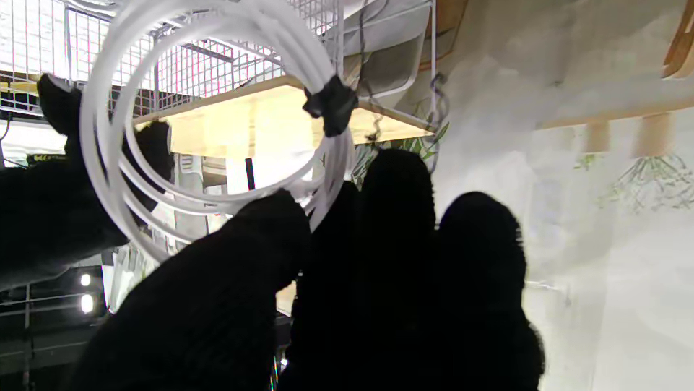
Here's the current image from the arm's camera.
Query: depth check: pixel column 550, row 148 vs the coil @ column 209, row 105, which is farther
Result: Pixel column 550, row 148 sits farther back.
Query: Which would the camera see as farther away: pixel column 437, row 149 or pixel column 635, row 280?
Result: Looks like pixel column 437, row 149.
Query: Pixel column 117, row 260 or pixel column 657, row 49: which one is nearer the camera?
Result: Looks like pixel column 657, row 49.
